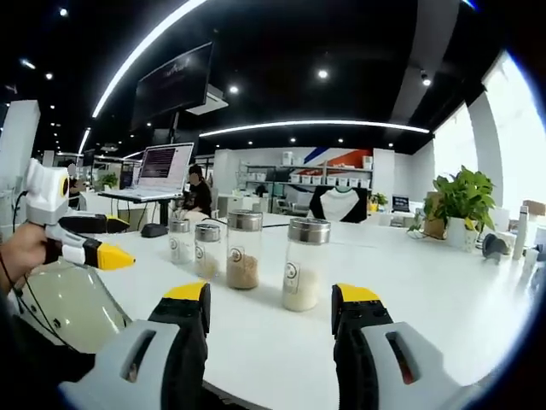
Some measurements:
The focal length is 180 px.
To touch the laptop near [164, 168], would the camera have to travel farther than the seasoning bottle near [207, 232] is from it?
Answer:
yes
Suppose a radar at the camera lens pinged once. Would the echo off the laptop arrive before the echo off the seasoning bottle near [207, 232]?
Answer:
no
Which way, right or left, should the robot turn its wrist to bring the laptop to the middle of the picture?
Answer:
left
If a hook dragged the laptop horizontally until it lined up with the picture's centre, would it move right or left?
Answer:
right
